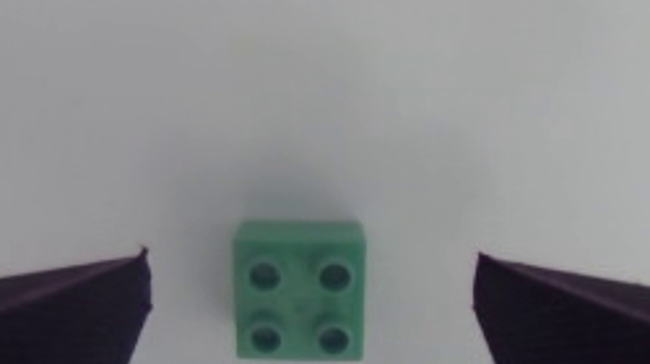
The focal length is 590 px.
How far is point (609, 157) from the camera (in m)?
0.15
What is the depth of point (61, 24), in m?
0.15
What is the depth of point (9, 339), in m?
0.06
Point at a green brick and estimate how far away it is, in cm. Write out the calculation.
Position in the image: (300, 287)
Edge pixels: (232, 289), (362, 289)
Size in the image = 362 - 232 = 130 px
Physical size ≈ 3.1 cm
Depth = focal length × physical size / size in the image = 590 × 3.1 / 130 = 14.1 cm
